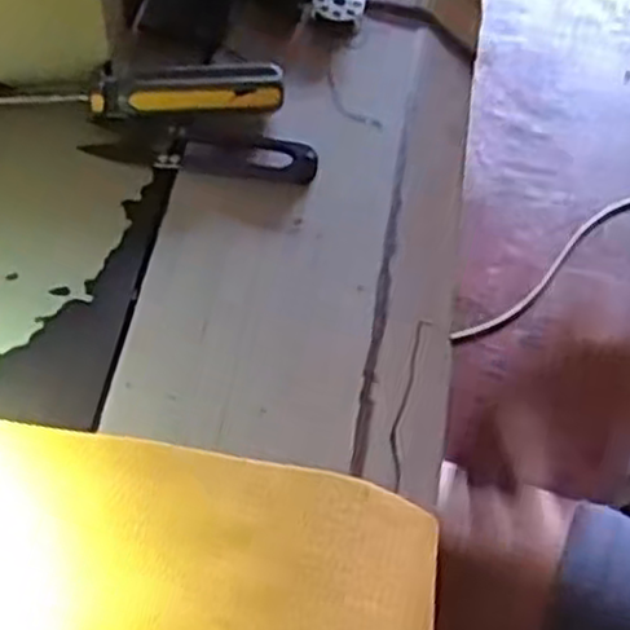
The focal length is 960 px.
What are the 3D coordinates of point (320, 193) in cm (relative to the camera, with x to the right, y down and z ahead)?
(0.1, -5.2, 40.8)

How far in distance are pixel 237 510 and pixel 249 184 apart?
14.6cm

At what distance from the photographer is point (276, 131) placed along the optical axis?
420 millimetres

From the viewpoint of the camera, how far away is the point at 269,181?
1.345 ft

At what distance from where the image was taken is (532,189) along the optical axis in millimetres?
1477

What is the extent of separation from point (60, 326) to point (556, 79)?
1422 mm

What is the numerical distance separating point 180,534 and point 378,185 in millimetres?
174

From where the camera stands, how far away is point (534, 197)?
146.6 cm

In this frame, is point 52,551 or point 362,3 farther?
point 362,3

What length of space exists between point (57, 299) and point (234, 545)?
12.1 centimetres

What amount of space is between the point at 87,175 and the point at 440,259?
0.155 m

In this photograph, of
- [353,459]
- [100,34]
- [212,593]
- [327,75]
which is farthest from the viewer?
[327,75]

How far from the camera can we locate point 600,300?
1.343 metres

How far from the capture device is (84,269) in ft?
1.240

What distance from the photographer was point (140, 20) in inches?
18.04

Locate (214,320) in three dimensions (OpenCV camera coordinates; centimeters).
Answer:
(-4.0, 0.2, 37.5)

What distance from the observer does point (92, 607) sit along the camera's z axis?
30.5cm

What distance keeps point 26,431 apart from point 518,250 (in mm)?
1136

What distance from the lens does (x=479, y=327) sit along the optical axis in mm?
1296

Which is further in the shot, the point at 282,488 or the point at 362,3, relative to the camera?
the point at 362,3

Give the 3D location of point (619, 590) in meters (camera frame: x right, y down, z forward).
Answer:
(0.147, 0.134, 0.497)

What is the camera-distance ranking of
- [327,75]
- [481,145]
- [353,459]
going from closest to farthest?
[353,459]
[327,75]
[481,145]

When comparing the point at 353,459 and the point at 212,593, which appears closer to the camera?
the point at 212,593
